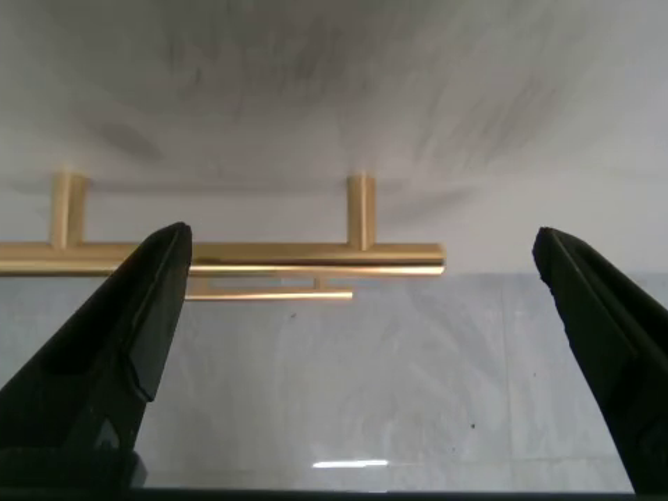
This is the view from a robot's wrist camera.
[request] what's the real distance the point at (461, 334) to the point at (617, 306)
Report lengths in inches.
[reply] 19.7 inches.
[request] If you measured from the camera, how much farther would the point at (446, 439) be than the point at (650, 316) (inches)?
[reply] 18.2 inches.
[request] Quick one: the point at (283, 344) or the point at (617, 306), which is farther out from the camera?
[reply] The point at (283, 344).
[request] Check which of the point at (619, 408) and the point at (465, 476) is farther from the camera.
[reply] The point at (465, 476).
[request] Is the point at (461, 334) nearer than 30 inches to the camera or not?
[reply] Yes.
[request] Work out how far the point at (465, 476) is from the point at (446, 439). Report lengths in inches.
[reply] 1.9 inches.
